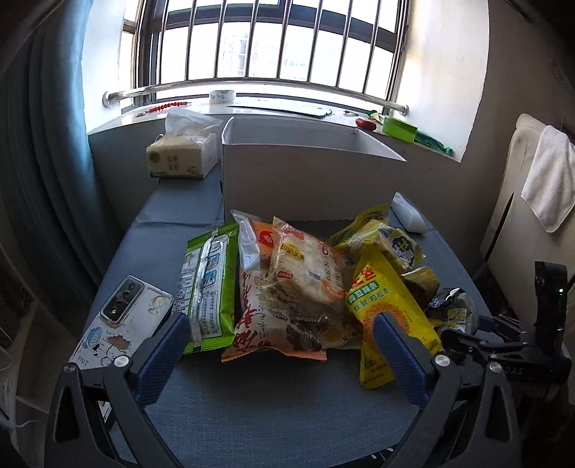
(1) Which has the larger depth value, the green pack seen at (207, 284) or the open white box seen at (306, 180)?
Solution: the open white box
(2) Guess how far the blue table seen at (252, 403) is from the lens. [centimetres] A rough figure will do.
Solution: Around 15 centimetres.
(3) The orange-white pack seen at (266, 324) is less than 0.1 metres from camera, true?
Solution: nope
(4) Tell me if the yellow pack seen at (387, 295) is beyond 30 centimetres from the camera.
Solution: nope
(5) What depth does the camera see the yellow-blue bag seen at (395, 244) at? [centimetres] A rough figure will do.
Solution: Depth: 23 centimetres.
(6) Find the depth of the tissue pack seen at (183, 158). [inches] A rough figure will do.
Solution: 15 inches or so.
